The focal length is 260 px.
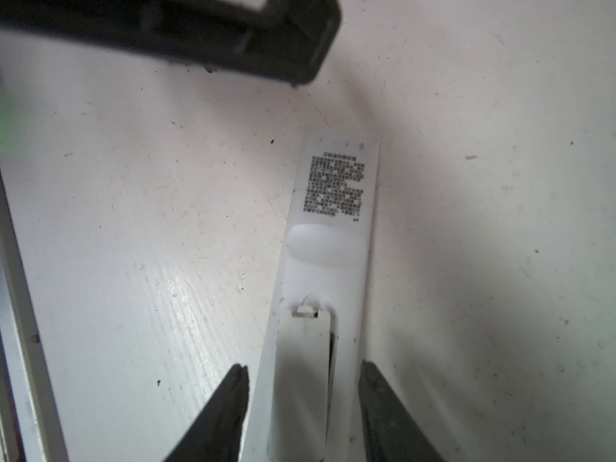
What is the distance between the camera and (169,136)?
0.17m

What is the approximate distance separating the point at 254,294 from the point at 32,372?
0.418 feet

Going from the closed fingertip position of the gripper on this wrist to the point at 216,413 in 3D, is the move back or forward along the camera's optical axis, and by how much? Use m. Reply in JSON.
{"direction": "back", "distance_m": 0.026}

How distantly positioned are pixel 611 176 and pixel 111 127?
34.0cm

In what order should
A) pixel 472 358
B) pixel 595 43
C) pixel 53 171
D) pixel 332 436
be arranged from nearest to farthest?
pixel 332 436, pixel 472 358, pixel 53 171, pixel 595 43

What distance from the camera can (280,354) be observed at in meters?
0.12

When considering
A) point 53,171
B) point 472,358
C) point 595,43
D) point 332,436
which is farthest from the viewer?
point 595,43

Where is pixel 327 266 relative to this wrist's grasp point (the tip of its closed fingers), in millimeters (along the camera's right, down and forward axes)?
(13, -31, 43)

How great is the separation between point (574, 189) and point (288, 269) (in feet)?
0.64

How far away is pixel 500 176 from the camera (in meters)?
0.17

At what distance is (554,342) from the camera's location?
5.90 inches

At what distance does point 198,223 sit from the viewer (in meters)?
0.16

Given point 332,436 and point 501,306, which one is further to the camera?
point 501,306

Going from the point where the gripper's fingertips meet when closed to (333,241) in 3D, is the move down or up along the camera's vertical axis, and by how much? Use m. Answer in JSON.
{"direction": "up", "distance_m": 0.044}

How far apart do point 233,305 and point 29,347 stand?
11.7 centimetres

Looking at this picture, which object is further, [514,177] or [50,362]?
[514,177]

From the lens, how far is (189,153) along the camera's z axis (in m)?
0.17

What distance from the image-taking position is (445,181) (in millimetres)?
173

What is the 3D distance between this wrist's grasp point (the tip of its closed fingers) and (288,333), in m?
0.03

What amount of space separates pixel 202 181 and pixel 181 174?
15 millimetres

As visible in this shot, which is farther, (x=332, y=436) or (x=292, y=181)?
(x=292, y=181)

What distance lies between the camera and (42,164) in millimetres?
170

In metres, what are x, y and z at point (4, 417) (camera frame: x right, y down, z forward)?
(-0.162, 0.093, 0.137)

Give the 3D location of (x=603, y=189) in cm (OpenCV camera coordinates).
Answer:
(19.4, -2.6, 17.3)

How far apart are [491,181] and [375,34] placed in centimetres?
13.6

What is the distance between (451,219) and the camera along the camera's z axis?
166mm

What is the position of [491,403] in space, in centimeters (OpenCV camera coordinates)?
(9.8, 8.6, 14.2)
